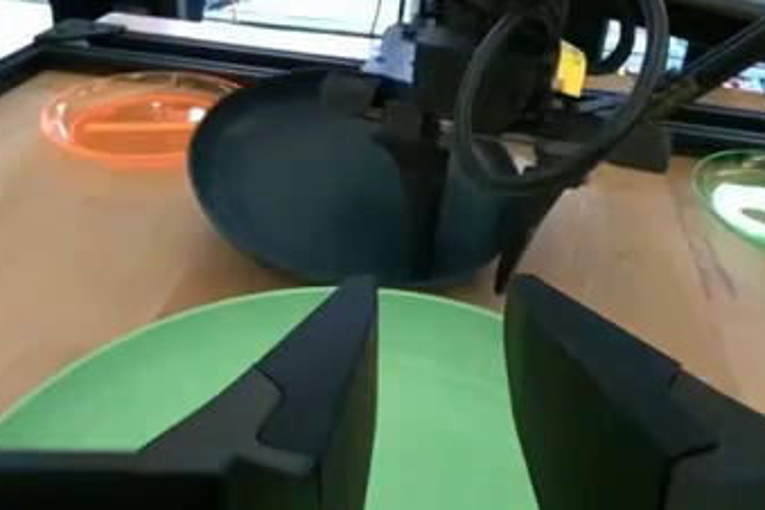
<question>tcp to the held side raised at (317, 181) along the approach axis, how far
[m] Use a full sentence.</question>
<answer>Along the gripper's pointing direction, the held side raised at (317, 181) lies ahead of the fingertips by 0.324 m.</answer>
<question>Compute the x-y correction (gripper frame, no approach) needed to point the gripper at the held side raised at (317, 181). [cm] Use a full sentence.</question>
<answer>The sideways and vertical offset from the gripper's axis to the held side raised at (317, 181) is 4.4 cm to the left and 10.1 cm down.</answer>
